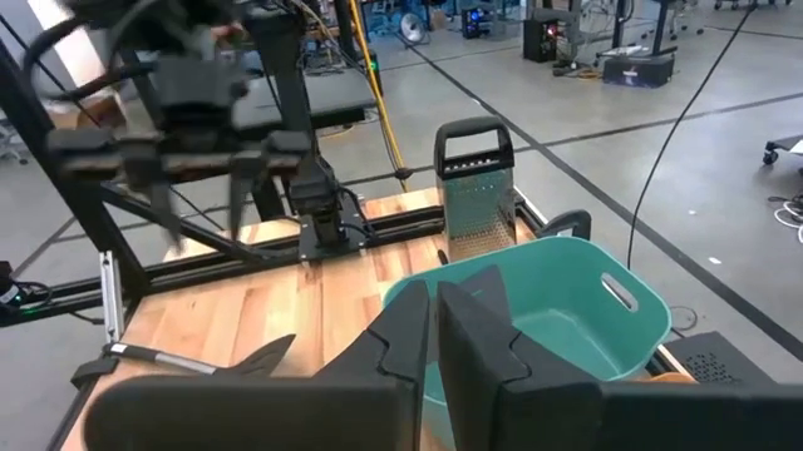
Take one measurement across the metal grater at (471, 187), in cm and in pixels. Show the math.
Real size ≈ 10.9 cm
Endpoints: (441, 192), (512, 182)
Size in pixels = √((512 − 441)² + (192 − 182)²) = 72 px
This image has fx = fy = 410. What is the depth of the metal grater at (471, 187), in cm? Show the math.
Depth = focal length × real size / size in pixels = 410 × 10.9 / 72 = 62.1 cm
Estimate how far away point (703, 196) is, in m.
2.24
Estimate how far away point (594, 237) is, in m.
2.07
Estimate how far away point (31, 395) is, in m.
1.71
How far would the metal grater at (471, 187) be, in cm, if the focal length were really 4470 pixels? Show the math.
Depth = focal length × real size / size in pixels = 4470 × 10.9 / 72 = 676.7 cm
